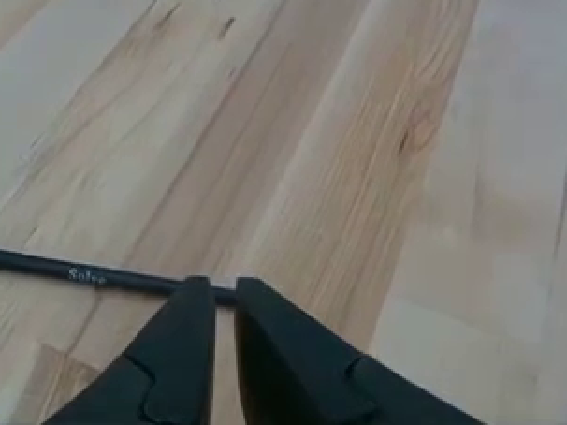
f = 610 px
The depth of pixel (362, 366) is 7.5 cm.
From the lens, the thin liner brush at (38, 266) is about 17.7 cm away.
Looking at pixel (266, 373) and pixel (545, 122), the camera sits closer to pixel (266, 373).
From where the picture was taken, pixel (431, 51) is about 26.2 cm away.
Of pixel (435, 236) and pixel (253, 58), the more remote from the camera is pixel (253, 58).
Along the camera's viewing axis, pixel (180, 51) is 24.7 cm out.
